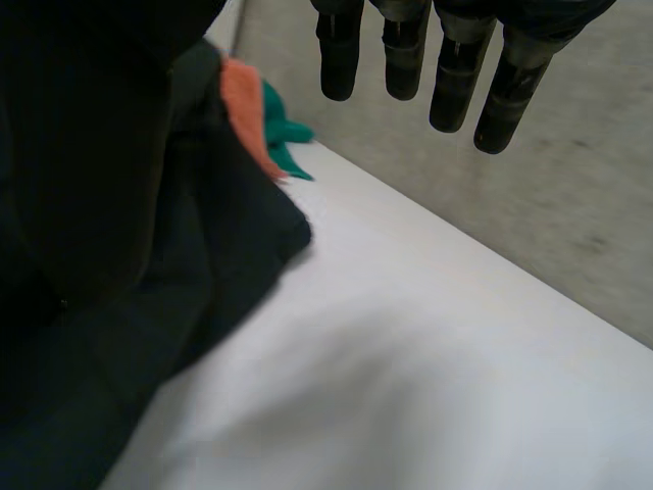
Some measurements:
Measured from the camera, the spot at x=615, y=277 is forty-seven centimetres away.
From the camera's viewpoint, the farther of the orange cloth located at x=245, y=101 and the table located at x=429, y=368 is the orange cloth.
In camera coordinates, the spot at x=381, y=195 has a depth of fifty-nine centimetres.
distance from the orange cloth located at x=245, y=101 to the spot at x=381, y=195 is roughly twenty-three centimetres
Looking through the camera, the spot at x=292, y=469 is about eighteen centimetres away.
The range from the camera to the spot at x=236, y=444 is eighteen centimetres.
